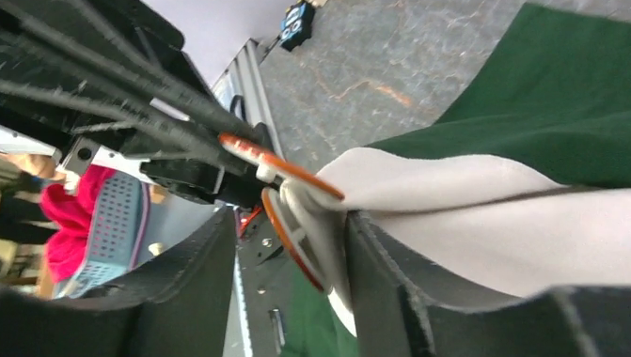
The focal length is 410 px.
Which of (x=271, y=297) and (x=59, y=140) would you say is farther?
(x=271, y=297)

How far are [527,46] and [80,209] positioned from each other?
831 mm

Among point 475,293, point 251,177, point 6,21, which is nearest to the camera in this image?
point 475,293

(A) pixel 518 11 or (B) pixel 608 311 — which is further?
(A) pixel 518 11

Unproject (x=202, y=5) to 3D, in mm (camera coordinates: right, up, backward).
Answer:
(-183, 281, -639)

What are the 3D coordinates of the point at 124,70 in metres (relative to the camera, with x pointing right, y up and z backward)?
(-0.058, 0.033, -0.120)

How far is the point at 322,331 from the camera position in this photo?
14.97 inches

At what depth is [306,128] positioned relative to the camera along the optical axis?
50.2 centimetres

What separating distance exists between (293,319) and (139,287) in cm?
35.7

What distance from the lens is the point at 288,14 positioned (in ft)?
1.941

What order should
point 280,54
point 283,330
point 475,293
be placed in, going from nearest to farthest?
point 475,293, point 283,330, point 280,54

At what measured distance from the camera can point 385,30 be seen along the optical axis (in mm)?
449

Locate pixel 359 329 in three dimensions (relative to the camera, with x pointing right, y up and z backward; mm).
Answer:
(12, -43, -118)

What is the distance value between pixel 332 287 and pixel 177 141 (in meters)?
0.069

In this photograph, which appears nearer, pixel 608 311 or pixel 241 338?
pixel 608 311

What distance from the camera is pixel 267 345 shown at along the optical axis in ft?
1.404

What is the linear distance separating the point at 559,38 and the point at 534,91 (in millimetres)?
43

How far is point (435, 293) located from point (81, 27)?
0.122m

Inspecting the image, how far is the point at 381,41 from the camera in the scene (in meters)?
0.449

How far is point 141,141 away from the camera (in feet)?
0.540

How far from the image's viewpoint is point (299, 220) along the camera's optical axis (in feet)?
0.435

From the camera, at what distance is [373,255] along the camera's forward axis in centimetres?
10.0

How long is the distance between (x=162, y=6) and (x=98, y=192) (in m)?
0.382
